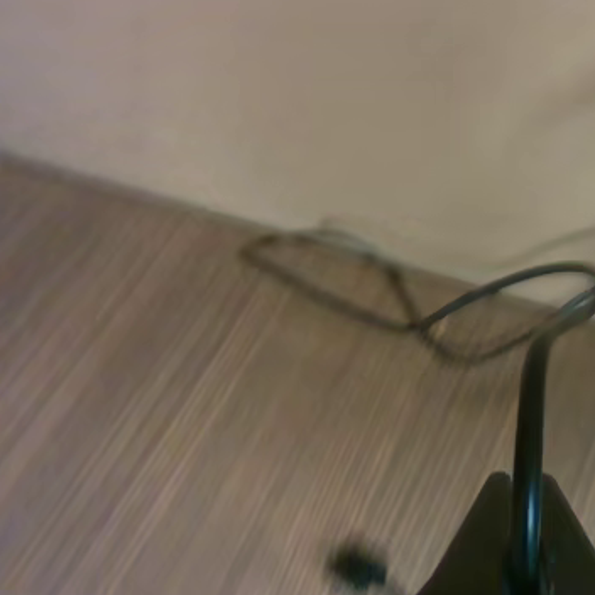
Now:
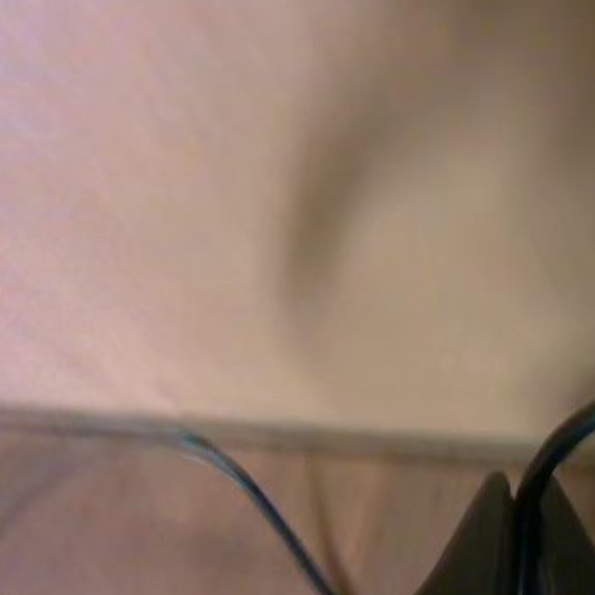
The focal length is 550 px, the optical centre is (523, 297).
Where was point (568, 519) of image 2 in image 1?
on the gripper
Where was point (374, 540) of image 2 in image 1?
[448, 325]
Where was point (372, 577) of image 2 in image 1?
[446, 341]
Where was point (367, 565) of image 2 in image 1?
[443, 336]
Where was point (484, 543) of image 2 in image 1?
on the gripper
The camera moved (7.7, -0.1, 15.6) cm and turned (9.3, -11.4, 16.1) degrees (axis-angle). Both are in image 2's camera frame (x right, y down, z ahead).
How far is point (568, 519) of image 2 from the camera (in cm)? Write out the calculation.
Match in image 1: it moves with the camera, so can't triangulate
Estimated depth ≈ 7.3 cm
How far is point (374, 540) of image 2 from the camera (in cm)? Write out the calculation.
Match in image 1: (448, 325)
Lens distortion: small
Without the rotation = (448, 325) rotated by (-9.3, 11.4, -16.1) degrees = (580, 420)
Disparity in x = 580 - 374 = 206 px
Pixels from centre = 580 - 523 = 57 px
Depth = (focal length * move right - pixels from centre * move ahead) / disparity = (550 * 7.7 - 57 * 15.6) / 206 = (4235 - 889.2) / 206 = 3345.8 / 206 = 16.2 cm
